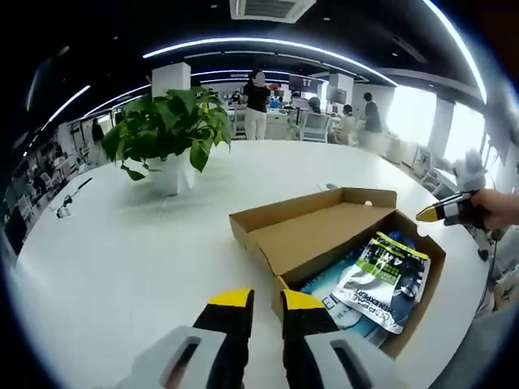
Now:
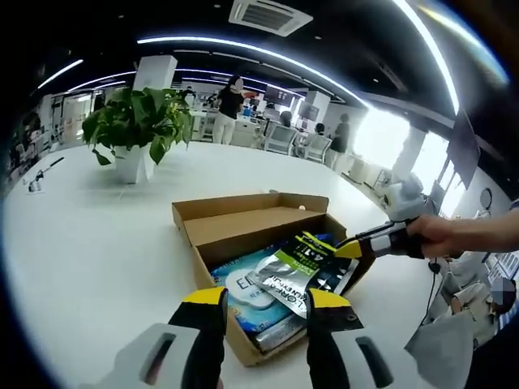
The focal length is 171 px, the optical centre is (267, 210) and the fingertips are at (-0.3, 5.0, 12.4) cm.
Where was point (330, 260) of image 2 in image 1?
[408, 263]
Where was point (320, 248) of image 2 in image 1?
[397, 250]
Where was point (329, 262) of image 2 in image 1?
[407, 265]
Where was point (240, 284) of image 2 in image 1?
[326, 305]
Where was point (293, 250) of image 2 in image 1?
[372, 256]
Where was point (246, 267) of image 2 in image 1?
[329, 282]
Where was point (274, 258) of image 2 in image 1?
[356, 268]
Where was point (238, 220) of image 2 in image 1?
[309, 228]
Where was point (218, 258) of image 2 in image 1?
[299, 276]
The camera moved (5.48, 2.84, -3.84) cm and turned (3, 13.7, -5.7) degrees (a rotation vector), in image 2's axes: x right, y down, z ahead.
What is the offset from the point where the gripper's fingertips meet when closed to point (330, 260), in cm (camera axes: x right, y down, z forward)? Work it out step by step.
Same point in image 1: (408, 263)
Lens distortion: too large to triangulate
Estimated depth ≈ 27.6 cm
Right of the camera ≈ 11.0 cm
Down from the camera ≈ 8.7 cm
From the fingertips = (right, down, depth) - fingertips = (11.0, 8.7, 27.6) - (-0.3, 5.0, 12.4) = (11.3, 3.7, 15.2) cm
If I closed now, would that point be between the fingertips? no
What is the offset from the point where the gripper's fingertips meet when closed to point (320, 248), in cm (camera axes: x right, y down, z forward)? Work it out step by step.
Same point in image 1: (397, 250)
Lens distortion: too large to triangulate
Estimated depth ≈ 30.5 cm
Right of the camera ≈ 10.0 cm
Down from the camera ≈ 7.1 cm
From the fingertips = (right, down, depth) - fingertips = (10.0, 7.1, 30.5) - (-0.3, 5.0, 12.4) = (10.3, 2.1, 18.1) cm
If I closed now, would that point be between the fingertips? no
